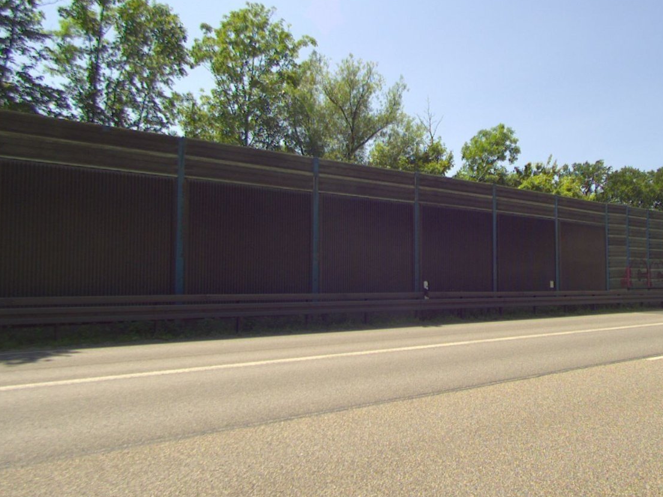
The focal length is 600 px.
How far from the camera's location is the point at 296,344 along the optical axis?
12522 millimetres

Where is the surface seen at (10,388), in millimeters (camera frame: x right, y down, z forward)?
(-4033, 1712, 8024)

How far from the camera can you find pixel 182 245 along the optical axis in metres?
15.6

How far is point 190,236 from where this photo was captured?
1566cm

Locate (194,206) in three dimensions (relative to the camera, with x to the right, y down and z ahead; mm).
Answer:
(-3439, -1019, 15778)

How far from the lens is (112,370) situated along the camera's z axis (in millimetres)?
9322

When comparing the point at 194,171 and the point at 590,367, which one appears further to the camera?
the point at 194,171

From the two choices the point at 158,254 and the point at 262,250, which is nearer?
the point at 158,254

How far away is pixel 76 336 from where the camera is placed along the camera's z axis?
1369 cm

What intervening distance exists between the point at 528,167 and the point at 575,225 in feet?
18.5

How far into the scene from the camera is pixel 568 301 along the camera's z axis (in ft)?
73.3

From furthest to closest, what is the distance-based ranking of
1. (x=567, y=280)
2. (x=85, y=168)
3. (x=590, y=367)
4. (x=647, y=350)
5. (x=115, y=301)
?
(x=567, y=280)
(x=85, y=168)
(x=115, y=301)
(x=647, y=350)
(x=590, y=367)

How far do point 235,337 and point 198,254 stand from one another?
2933 millimetres

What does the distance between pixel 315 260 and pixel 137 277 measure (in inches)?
199

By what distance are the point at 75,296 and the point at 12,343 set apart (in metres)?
2.20

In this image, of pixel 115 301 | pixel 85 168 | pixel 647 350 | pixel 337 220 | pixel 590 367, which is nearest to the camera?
pixel 590 367

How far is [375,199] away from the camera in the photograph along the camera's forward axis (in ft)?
62.6

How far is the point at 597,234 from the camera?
26.1m

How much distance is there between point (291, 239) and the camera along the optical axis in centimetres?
1726

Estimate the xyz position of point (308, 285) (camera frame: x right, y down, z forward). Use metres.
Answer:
(-0.63, 1.03, 17.48)

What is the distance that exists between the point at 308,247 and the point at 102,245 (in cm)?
555

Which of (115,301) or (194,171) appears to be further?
(194,171)

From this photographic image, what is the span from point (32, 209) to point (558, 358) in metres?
11.4
